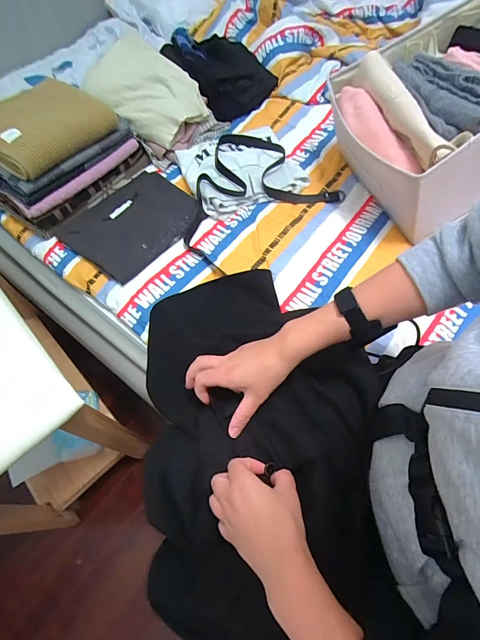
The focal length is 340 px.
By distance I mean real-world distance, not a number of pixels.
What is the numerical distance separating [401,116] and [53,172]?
68.7 centimetres

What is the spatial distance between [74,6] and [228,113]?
614 millimetres

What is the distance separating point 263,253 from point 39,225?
1.629 ft

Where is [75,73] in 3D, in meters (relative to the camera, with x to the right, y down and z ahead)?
(-0.504, -0.754, 1.048)

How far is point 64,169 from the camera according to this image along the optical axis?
73.2 centimetres

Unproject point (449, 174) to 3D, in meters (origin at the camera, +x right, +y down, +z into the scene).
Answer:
(0.365, -0.252, 0.594)

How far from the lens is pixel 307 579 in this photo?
0.931 ft

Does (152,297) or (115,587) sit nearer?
(152,297)

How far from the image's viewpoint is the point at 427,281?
0.351m

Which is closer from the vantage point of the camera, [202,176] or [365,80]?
[365,80]

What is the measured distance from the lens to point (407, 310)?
37.3cm

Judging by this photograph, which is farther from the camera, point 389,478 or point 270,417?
point 270,417

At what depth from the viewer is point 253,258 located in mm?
746

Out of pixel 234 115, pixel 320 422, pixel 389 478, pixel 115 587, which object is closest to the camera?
pixel 389 478

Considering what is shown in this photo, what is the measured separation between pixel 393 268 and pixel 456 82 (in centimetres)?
48.0

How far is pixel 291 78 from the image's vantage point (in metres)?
0.989

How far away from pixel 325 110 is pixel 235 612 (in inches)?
44.45

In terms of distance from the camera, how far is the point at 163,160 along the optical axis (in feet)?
2.922

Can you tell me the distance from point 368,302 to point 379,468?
0.592ft

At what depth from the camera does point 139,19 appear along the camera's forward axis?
112.3cm

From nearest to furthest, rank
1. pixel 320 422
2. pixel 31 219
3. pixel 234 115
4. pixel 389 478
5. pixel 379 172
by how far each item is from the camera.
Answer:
pixel 389 478
pixel 320 422
pixel 379 172
pixel 31 219
pixel 234 115

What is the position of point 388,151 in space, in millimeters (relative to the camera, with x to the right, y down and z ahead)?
(265, -300, 611)

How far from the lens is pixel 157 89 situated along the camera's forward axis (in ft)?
2.780
